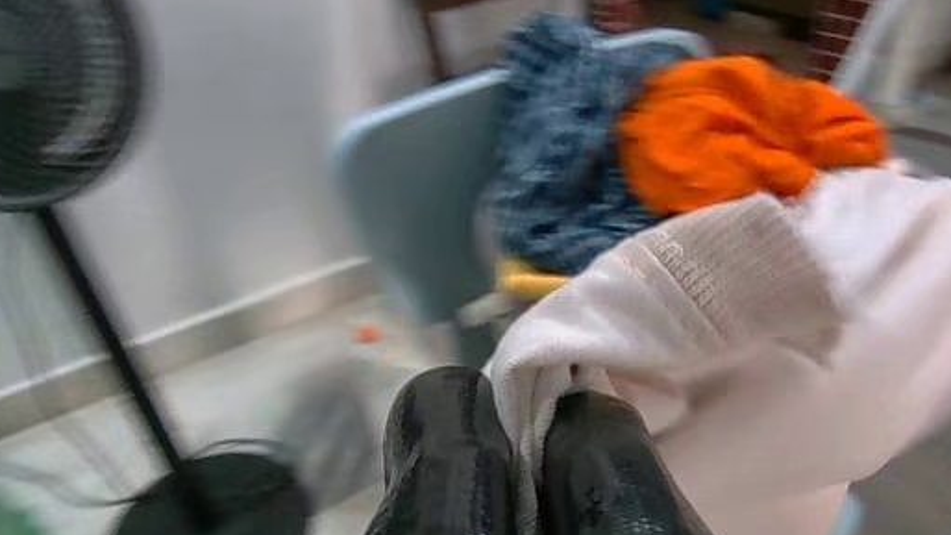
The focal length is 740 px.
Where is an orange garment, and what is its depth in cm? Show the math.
Location: (716, 130)
Opposite edges: (620, 146), (864, 109)
Apparent size = sqrt((864 - 620)^2 + (146 - 109)^2) = 247 px
True size ≈ 15.3 cm
Depth = focal length * true size / apparent size = 740 * 15.3 / 247 = 45.8 cm
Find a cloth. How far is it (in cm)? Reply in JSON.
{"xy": [561, 200], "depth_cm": 49.0}
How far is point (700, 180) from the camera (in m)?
0.45
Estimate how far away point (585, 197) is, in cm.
50.2
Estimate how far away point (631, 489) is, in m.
0.07
